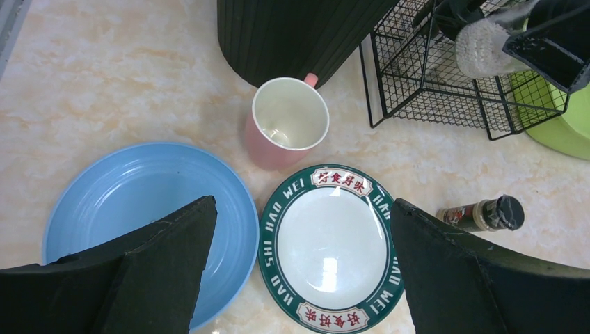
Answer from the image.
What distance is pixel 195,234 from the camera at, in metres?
0.120
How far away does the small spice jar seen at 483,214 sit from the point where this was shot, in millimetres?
366
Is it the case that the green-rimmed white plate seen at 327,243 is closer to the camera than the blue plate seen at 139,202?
nope
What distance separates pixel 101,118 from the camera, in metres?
0.345
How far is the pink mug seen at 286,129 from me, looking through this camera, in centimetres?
39.2
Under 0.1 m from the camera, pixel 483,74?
nope
